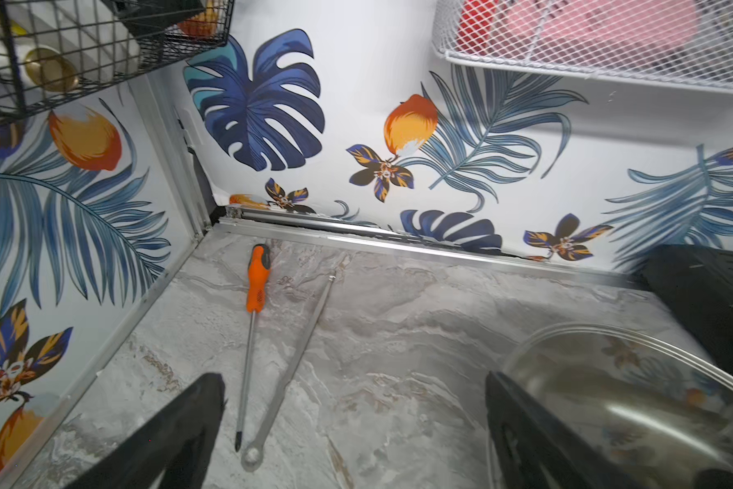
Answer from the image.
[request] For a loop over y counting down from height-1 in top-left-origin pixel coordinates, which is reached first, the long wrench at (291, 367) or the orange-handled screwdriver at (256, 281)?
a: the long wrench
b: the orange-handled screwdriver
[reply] a
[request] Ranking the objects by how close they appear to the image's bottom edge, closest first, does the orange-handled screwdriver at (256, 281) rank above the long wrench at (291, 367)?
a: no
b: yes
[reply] a
